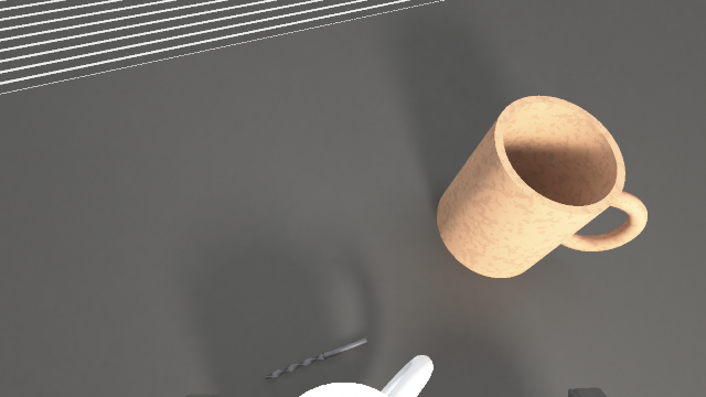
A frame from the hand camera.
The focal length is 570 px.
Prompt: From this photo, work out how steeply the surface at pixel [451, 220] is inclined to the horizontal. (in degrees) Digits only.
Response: 90

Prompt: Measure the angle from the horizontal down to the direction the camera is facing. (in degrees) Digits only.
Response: 59

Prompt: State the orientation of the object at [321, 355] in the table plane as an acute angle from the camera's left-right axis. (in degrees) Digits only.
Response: 23

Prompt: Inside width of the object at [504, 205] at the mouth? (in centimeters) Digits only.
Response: 6.5

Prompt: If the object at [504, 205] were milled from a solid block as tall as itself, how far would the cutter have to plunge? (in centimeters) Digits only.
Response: 8.8

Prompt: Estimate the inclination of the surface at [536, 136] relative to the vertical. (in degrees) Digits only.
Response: 0

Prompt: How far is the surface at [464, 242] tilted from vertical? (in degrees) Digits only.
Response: 0

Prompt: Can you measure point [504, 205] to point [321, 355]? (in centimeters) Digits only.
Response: 12.9

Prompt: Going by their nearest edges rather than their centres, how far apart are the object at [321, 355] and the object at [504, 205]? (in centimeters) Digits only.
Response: 8.2

